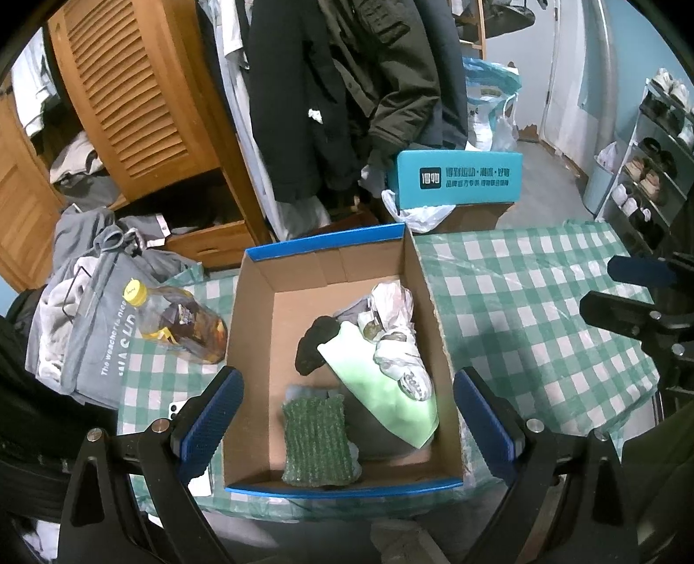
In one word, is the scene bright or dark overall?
Bright
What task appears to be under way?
A robot appears to be packing items into a cardboard box or unpacking them from it.
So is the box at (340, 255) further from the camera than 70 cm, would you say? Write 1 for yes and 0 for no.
0
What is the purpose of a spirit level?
A spirit level is used to check whether a surface is perfectly horizontal or vertical.
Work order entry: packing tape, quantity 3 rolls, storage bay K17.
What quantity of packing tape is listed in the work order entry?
3 rolls
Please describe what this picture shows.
An open cardboard box holding several assorted items stands on a green and white checked tablecloth between robotic grippers, with hanging clothes, a wooden cabinet and a shoe rack in the background.
